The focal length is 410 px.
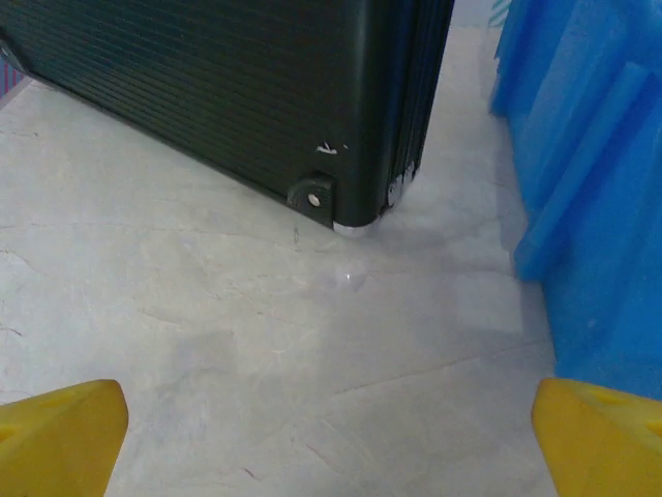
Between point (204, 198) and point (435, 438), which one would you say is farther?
point (204, 198)

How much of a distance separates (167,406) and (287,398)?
4.5cm

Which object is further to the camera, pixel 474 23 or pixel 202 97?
pixel 474 23

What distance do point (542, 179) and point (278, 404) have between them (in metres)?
0.131

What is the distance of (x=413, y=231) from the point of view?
20.6cm

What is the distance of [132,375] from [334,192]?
4.26 inches

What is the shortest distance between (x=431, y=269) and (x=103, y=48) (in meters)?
0.190

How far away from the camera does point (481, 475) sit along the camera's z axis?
136mm

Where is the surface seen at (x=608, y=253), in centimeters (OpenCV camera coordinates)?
(8.2, 0.1, 11.6)

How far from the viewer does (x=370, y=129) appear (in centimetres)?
14.2

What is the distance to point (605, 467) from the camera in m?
0.071

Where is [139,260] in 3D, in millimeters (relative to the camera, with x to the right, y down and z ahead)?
(-90, 5, 195)

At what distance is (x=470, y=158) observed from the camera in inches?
9.51

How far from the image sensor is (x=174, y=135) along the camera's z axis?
0.695 feet

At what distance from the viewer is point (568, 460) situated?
81 millimetres

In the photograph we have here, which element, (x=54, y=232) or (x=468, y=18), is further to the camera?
(x=468, y=18)

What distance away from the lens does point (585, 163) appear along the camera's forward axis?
12.5 cm

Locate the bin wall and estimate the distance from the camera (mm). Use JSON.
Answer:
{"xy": [590, 186], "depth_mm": 128}
